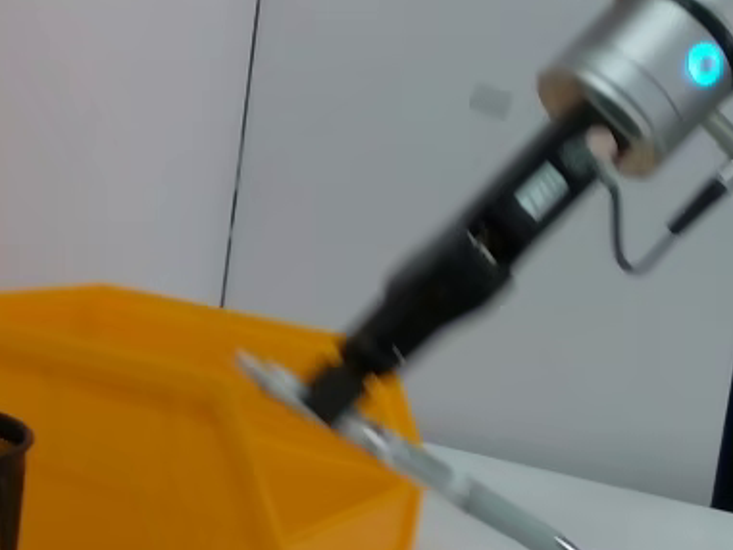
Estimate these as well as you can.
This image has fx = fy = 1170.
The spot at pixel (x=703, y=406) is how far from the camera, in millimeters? About 845 mm.
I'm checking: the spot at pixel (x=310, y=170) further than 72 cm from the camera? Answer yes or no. Yes.
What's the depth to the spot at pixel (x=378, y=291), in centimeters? About 92.2 cm.
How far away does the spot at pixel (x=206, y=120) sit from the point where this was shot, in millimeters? About 897 mm.
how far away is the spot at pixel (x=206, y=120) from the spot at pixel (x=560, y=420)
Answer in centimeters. About 35.2 cm.
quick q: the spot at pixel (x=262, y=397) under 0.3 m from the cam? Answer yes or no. No.
